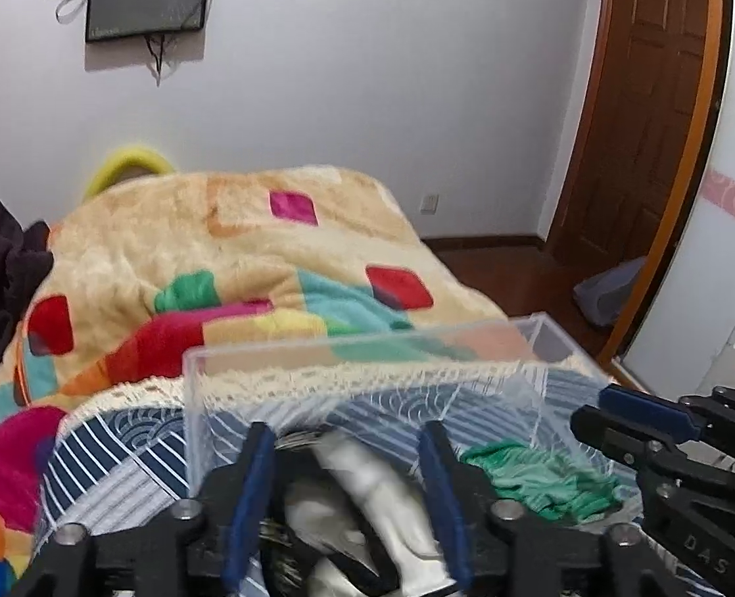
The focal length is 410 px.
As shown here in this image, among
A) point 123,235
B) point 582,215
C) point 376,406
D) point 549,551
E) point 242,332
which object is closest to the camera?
point 549,551

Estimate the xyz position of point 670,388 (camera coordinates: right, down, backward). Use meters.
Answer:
(1.035, 0.279, -1.067)

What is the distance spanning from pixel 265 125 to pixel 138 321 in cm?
108.5

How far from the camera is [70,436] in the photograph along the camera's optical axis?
0.217m

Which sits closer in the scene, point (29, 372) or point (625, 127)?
point (29, 372)

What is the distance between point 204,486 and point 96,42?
1.461 metres

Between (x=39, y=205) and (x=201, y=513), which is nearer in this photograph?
(x=201, y=513)

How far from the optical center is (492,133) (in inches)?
70.43

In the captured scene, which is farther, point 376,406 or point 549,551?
point 376,406

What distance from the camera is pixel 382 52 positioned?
1361 mm

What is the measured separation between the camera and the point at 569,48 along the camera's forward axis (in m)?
1.665

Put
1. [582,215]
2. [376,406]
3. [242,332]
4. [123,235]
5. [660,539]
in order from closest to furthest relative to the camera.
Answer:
1. [660,539]
2. [376,406]
3. [242,332]
4. [123,235]
5. [582,215]

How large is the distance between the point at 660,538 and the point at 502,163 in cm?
207.1

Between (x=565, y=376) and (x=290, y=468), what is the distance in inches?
8.14

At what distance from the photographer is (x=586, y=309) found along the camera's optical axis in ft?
5.412

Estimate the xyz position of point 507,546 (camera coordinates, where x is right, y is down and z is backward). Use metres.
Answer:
(0.029, 0.049, -0.066)

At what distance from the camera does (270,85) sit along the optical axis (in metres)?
1.268

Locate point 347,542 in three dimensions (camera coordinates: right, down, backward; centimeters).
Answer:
(-0.7, 9.5, -13.7)

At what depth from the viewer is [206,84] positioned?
1.165 m

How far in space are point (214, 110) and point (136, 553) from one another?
4.762 ft

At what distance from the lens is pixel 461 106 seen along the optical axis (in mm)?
1640

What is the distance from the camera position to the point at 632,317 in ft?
3.826

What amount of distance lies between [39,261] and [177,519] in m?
0.627
